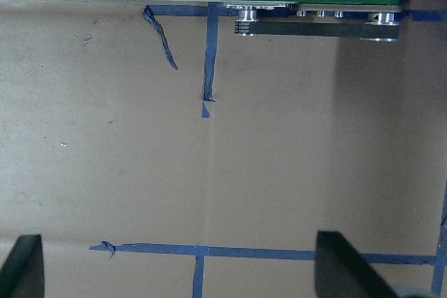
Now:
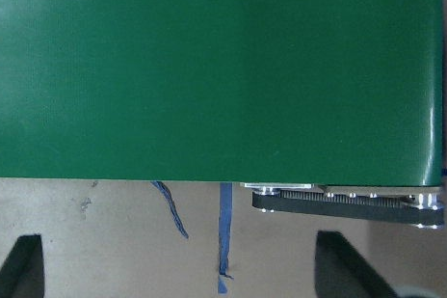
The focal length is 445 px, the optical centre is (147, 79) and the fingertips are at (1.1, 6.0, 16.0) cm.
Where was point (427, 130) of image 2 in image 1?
out of view
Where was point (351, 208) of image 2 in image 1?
[320, 28]
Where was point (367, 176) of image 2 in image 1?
out of view
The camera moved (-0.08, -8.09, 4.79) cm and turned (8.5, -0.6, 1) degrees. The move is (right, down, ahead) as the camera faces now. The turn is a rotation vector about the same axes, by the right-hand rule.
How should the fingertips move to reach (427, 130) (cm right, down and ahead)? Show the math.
In image 1: out of view, so can't triangulate
Depth by eye ≈ 29.8 cm
Right of the camera = (x − centre x) × depth / focal length = (427 − 147) × 29.8 / 445 = 18.8 cm
Down from the camera = (y − centre y) × depth / focal length = (130 − 79) × 29.8 / 445 = 3.4 cm
From the fingertips = (right, down, depth) − fingertips = (18.8, 3.4, 29.8) − (1.1, 6.0, 16.0) = (17.7, -2.6, 13.8) cm
Between the fingers? no
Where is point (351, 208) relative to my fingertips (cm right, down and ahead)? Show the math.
In image 1: (320, 28)
Lens distortion: small
With the camera's turn undone = (320, 28) rotated by (-8.5, 0.6, -1) degrees = (324, 91)
Parallax in y = 91 − 208 = -117 px
Pixels from centre = 91 − 79 = 12 px
Depth = (focal length × move down − pixels from centre × move ahead) / parallax = (445 × (-8.09) − 12 × 4.79) / (-117) = (-3600.05 − 57.48) / (-117) = -3657.53 / (-117) = 31.3 cm
Right of the camera = (x − centre x) × depth / focal length = (351 − 147) × 31.3 / 445 = 14.3 cm
Down from the camera = (y − centre y) × depth / focal length = (208 − 79) × 31.3 / 445 = 9.1 cm
From the fingertips = (right, down, depth) − fingertips = (14.3, 9.1, 31.3) − (1.1, 6.0, 16.0) = (13.2, 3.1, 15.3) cm
Between the fingers? no
